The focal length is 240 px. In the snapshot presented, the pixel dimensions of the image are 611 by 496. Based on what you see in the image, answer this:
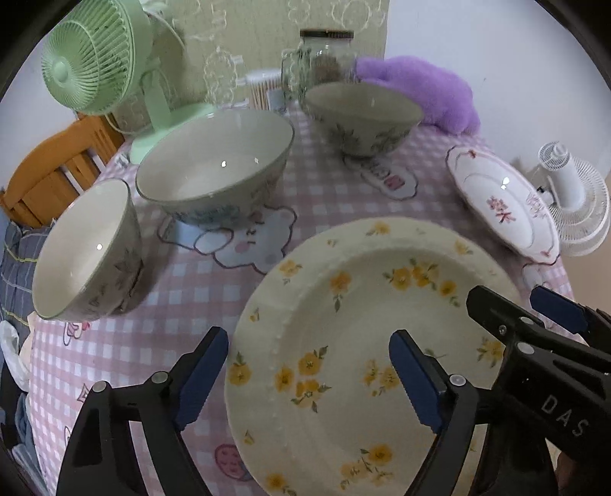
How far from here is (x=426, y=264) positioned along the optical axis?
143 millimetres

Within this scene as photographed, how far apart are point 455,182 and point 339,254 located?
14.0cm

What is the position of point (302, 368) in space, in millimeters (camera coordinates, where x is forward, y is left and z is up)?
(120, 3, -56)

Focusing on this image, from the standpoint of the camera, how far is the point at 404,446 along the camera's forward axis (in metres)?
0.102

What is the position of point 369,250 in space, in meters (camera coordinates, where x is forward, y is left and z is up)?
(0.141, -0.037, 0.010)

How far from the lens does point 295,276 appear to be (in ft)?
0.427

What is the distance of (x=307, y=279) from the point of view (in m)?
0.131

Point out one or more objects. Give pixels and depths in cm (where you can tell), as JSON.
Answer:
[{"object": "glass jar", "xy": [324, 57]}, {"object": "pink checked tablecloth", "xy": [324, 191], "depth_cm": 20.8}, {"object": "red character", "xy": [500, 202], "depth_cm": 20.4}, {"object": "green fan", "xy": [95, 57]}, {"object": "wooden chair", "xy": [50, 168]}]

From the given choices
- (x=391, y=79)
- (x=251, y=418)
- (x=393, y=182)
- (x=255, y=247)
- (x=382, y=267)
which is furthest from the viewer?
(x=391, y=79)

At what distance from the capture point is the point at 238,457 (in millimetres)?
105

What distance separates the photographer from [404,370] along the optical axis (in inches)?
3.44

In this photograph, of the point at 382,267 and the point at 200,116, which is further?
the point at 200,116

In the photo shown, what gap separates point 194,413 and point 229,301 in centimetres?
9.7

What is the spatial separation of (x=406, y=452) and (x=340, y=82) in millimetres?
347

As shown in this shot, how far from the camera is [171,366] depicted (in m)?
0.133

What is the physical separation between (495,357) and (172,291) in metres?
0.241

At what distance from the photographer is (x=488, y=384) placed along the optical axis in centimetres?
10.7
